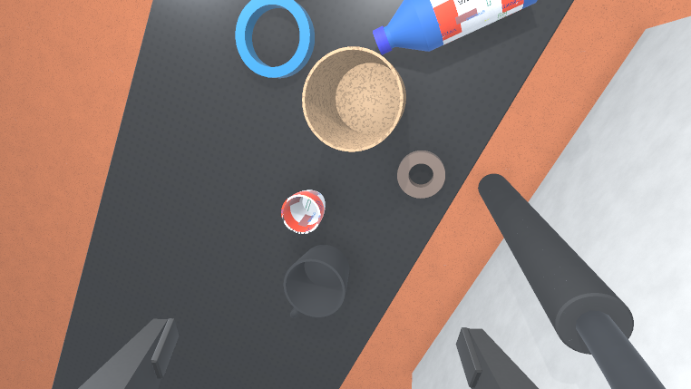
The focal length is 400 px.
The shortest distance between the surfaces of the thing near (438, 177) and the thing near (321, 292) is 13.2 centimeters.
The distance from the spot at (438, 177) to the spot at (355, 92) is 15.7 centimeters.
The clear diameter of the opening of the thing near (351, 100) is 9.6 centimeters.
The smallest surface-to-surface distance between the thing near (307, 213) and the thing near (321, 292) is 3.4 centimeters.
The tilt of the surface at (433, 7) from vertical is 86°.
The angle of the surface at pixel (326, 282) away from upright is 89°.
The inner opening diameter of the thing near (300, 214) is 4.9 centimeters.
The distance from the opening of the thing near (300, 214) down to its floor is 6.1 centimeters.
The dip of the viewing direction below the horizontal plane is 72°.
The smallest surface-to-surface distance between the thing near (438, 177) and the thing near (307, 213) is 10.4 centimeters.
